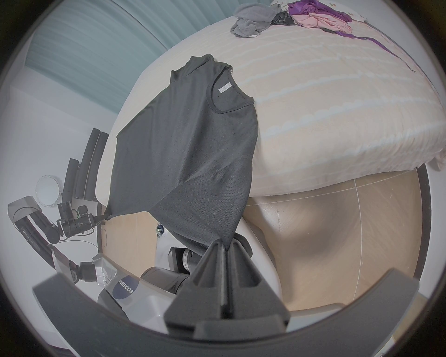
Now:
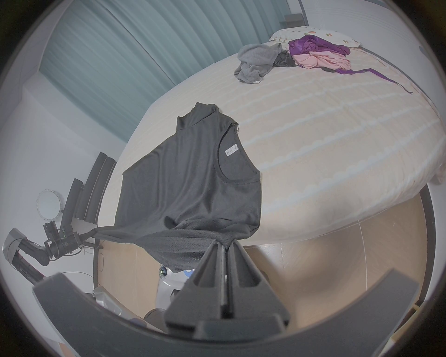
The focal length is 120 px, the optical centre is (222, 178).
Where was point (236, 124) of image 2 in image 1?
[230, 67]
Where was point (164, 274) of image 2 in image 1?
[161, 232]
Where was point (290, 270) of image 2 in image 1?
[285, 228]
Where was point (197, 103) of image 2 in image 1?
[192, 57]
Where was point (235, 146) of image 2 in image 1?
[228, 83]
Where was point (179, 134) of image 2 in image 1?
[173, 85]
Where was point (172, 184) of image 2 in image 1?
[165, 129]
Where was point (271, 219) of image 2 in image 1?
[266, 146]
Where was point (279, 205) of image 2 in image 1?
[273, 131]
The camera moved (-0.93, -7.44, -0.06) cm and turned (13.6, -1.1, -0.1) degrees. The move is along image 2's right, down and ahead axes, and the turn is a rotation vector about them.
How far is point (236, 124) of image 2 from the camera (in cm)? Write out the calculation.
Match in image 1: (230, 67)
Lens distortion: too large to triangulate
Estimated depth ≈ 30.9 cm
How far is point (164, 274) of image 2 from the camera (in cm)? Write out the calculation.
Match in image 1: (161, 232)
Lens distortion: too large to triangulate
Estimated depth ≈ 37.4 cm
